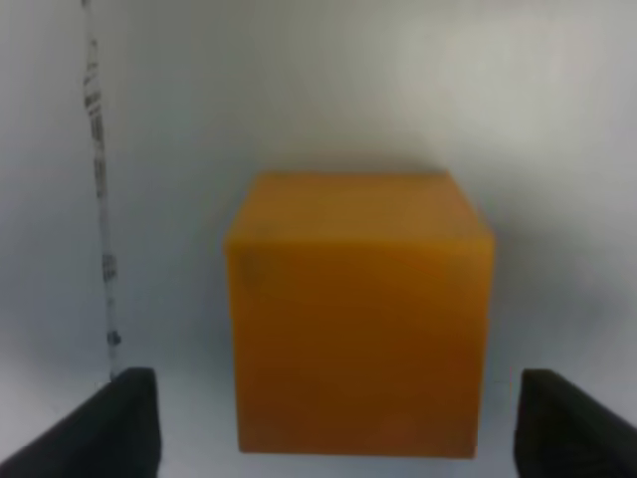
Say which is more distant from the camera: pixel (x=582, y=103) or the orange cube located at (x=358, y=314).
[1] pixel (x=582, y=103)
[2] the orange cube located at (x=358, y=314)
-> 1
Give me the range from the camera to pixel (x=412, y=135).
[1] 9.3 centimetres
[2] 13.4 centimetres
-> 2
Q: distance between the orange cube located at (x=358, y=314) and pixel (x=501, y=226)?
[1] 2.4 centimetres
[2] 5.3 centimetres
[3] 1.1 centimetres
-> 2
